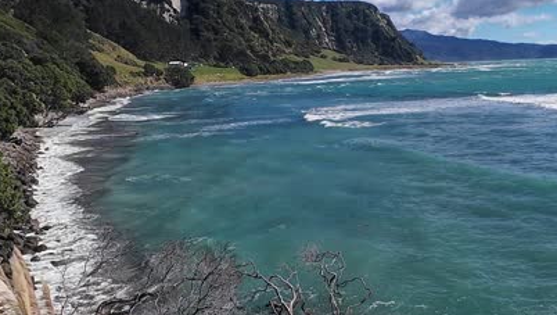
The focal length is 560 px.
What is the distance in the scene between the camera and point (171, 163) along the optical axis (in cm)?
4303

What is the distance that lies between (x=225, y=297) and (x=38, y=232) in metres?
13.4

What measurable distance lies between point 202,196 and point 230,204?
2.51 metres

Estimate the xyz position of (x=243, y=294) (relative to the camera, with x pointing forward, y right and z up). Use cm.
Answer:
(1900, -113, -462)

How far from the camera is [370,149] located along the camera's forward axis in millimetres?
45706

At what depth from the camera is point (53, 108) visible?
66126 millimetres

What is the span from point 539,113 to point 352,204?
41.0 metres

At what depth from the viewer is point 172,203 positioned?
103 ft

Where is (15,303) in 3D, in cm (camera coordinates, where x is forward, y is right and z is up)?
(678, -290, -166)

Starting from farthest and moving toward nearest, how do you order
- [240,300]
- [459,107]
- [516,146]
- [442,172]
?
1. [459,107]
2. [516,146]
3. [442,172]
4. [240,300]

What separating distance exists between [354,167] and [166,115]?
39.5 meters

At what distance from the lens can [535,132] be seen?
47599 mm

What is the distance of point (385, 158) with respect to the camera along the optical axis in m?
41.5

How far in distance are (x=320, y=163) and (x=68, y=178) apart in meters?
16.4

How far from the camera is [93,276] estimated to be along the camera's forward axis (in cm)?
2095

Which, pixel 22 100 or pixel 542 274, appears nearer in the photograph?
pixel 542 274

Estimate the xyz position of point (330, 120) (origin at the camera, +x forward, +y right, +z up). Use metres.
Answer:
(66.34, 6.27, 4.28)

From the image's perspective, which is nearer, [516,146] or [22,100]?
[516,146]

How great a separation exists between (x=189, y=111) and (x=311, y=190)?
158ft

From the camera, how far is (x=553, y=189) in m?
29.0

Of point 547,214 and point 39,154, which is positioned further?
point 39,154

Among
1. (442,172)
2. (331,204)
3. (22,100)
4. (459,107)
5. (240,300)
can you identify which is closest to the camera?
(240,300)

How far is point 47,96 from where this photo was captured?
6427 centimetres
